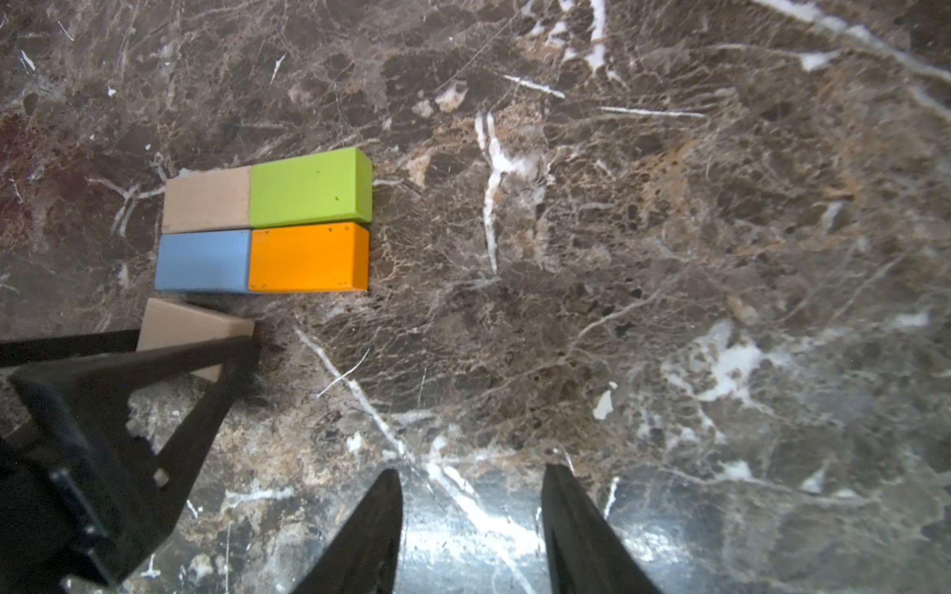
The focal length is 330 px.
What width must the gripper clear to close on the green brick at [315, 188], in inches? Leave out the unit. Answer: 1.2
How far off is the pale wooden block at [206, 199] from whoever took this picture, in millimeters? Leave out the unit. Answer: 175
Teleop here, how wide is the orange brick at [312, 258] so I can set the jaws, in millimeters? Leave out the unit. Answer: 29
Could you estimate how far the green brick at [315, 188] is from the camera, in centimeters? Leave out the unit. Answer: 15.8
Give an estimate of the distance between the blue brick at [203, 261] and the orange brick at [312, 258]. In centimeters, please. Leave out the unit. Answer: 6.6
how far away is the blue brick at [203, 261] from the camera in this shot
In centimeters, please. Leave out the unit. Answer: 17.1
